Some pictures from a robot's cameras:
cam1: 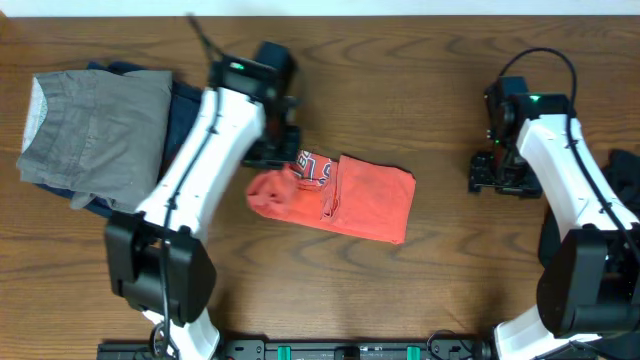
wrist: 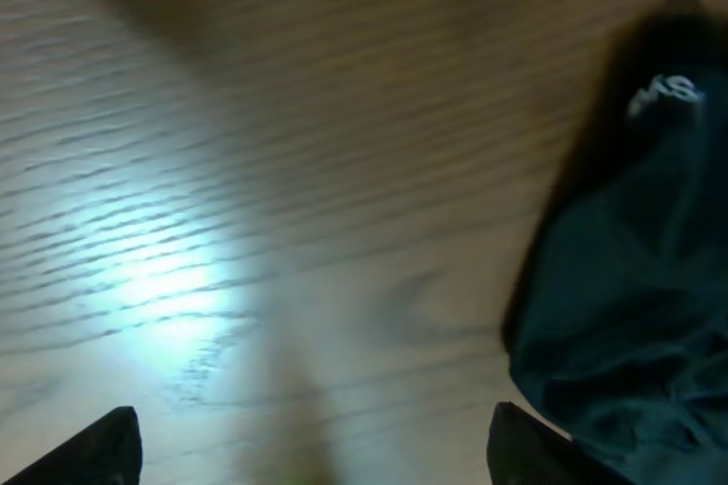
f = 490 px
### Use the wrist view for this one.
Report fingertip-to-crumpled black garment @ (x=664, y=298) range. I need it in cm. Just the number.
20.7

